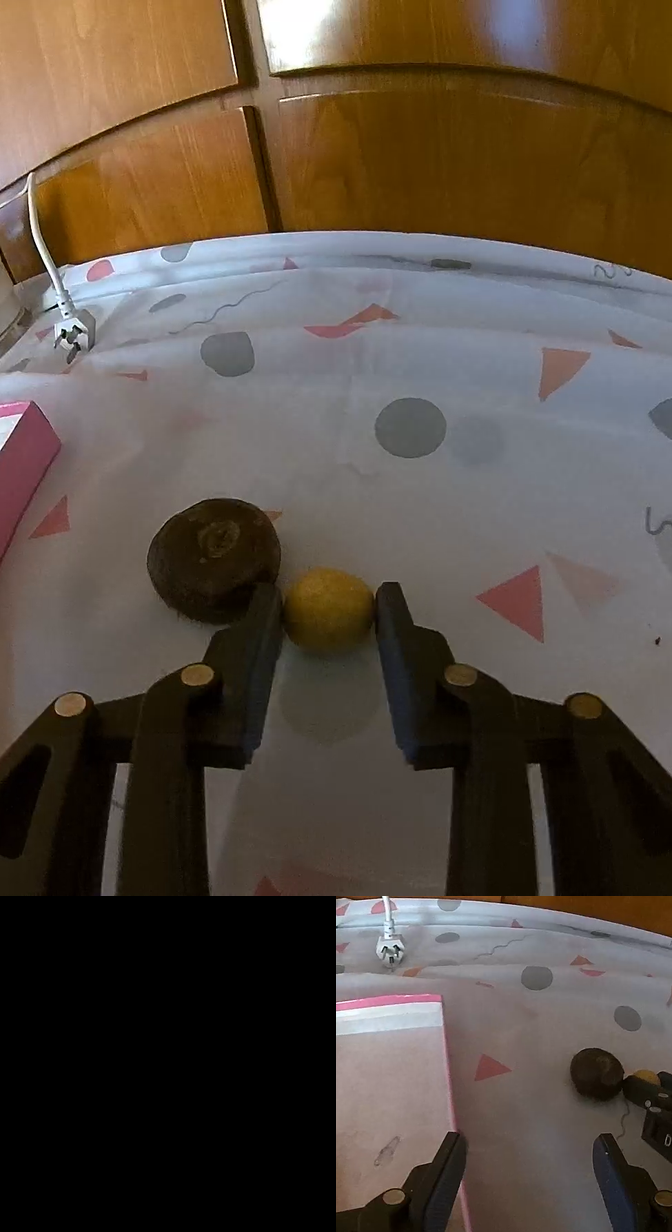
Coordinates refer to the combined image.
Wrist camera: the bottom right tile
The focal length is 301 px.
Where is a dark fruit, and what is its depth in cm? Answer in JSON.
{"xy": [596, 1071], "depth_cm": 20.8}
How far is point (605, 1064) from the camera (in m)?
0.21
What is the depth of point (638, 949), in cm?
38.8
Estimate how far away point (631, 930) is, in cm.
39.0
